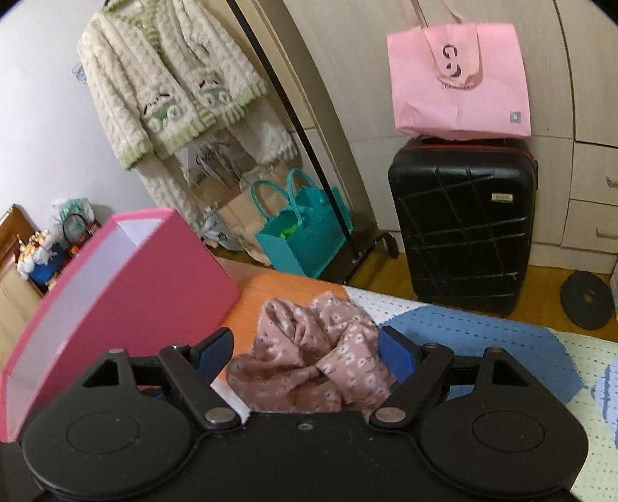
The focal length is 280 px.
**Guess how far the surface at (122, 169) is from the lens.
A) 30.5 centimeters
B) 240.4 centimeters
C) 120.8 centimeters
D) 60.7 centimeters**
C) 120.8 centimeters

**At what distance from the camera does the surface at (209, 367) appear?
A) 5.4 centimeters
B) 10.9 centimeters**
B) 10.9 centimeters

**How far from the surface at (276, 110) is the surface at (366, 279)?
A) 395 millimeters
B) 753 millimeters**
B) 753 millimeters

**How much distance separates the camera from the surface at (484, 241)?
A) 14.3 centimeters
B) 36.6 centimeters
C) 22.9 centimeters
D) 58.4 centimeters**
D) 58.4 centimeters

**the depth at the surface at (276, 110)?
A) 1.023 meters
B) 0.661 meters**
A) 1.023 meters

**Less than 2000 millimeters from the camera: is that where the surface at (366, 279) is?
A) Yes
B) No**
A) Yes

